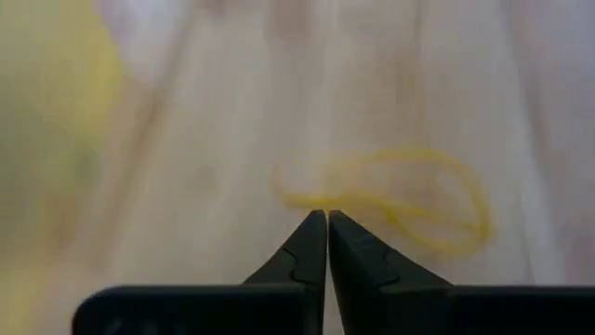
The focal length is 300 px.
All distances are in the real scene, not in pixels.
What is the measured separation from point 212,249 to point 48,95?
13.1 centimetres

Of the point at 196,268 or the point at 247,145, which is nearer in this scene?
the point at 196,268

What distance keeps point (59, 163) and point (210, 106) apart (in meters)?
0.08

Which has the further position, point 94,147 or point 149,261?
point 94,147

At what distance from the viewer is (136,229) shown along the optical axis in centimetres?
12.7

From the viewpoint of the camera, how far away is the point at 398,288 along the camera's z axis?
0.183 ft

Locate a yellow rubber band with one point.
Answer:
(409,196)

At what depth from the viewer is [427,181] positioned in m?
0.13

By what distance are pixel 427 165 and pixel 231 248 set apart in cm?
9.1

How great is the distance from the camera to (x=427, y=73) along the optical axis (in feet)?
0.51

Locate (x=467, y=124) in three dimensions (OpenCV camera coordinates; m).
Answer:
(0.079, -0.022, 0.142)

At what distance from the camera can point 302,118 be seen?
14.8 centimetres

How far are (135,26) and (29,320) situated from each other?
162 mm

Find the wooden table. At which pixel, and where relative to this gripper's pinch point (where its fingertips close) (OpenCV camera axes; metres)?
(233, 122), offset (-0.043, -0.043, 0.039)

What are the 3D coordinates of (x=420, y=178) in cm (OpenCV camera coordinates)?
(5.3, 0.3, 13.1)

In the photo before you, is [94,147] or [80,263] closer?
[80,263]

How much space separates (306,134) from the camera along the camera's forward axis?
144 mm

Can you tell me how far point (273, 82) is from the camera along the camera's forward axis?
0.16 meters

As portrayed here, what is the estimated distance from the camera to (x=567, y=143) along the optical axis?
135 mm
